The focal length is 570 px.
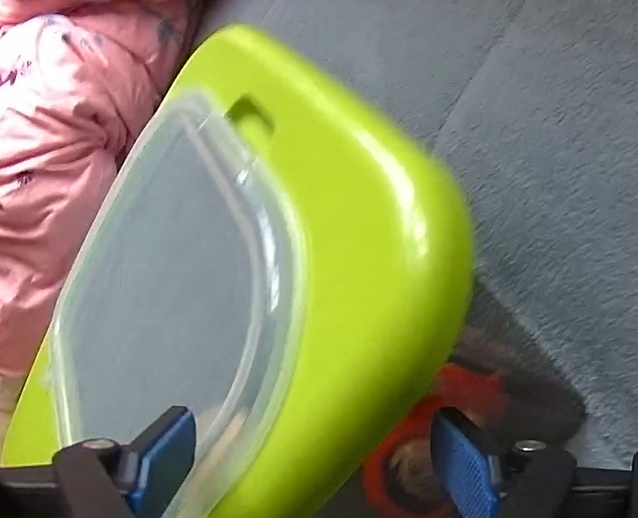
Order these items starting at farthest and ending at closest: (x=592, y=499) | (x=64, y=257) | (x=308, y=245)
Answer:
(x=64, y=257) → (x=308, y=245) → (x=592, y=499)

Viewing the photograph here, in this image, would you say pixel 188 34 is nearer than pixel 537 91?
No

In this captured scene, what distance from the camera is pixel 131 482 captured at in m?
0.093

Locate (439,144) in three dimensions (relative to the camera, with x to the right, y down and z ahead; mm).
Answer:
(70, -66, 325)

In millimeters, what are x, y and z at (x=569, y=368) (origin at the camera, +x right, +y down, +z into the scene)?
(109, 47, 231)

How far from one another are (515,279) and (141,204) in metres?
0.180

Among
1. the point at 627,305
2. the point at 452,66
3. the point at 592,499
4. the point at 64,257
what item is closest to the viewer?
the point at 592,499

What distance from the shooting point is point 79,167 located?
0.669 meters

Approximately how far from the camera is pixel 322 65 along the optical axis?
1.545 feet

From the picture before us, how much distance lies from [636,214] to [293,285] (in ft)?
0.504

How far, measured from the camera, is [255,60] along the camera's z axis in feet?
0.677

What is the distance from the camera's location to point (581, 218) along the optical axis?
0.239 meters

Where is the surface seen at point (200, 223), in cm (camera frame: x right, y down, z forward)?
(-4.3, -1.3, 20.8)

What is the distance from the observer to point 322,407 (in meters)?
0.142

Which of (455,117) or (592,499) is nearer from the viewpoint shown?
(592,499)

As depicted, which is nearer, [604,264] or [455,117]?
[604,264]

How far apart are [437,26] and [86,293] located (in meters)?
0.280

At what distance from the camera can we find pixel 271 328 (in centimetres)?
16.1

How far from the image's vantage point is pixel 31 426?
0.327 m

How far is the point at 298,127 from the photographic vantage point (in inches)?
7.18

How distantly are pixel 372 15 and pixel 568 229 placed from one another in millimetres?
272

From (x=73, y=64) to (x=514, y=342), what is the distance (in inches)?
25.20

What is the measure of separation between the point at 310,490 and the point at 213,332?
6.2 centimetres
